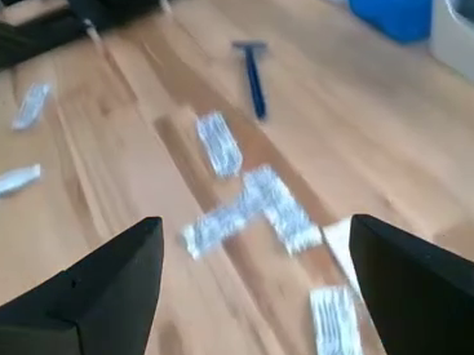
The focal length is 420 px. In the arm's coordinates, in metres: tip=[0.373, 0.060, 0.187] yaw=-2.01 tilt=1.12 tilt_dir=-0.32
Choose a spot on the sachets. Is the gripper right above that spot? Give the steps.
Sachets: at (267, 205)
Going straight down, the gripper lands: below the picture
Offset right in the picture ~ -0.019 m
Offset up in the picture ~ 0.145 m
Picture right, in the arm's axes = (cos(yaw), sin(yaw)) = (cos(-2.01), sin(-2.01)) = (-0.425, -0.905)
Picture up, in the arm's axes = (-sin(yaw), cos(yaw)) = (0.905, -0.425)
Move = offset right * picture right + offset up * picture up = -0.019 * (-0.425, -0.905) + 0.145 * (0.905, -0.425) = (0.139, -0.044) m
Target = tip + move = (0.373, 0.060) + (0.139, -0.044) = (0.512, 0.016) m
Length of the move = sqrt(0.139**2 + (-0.044)**2) = 0.146 m
Lined up (within 0.02 m)? 0.146 >= 0.02, so no
